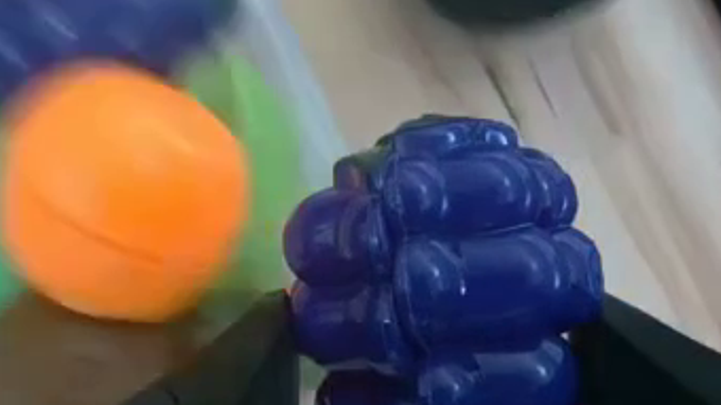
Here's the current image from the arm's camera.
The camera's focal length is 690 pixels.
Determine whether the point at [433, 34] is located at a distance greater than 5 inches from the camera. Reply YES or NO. YES
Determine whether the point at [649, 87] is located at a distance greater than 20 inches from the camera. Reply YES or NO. NO
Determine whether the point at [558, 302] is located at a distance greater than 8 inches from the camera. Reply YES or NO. NO
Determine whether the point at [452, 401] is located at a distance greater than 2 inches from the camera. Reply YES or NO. YES
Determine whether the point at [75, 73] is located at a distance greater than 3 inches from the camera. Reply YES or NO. YES
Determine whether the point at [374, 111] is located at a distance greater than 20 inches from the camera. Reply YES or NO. NO
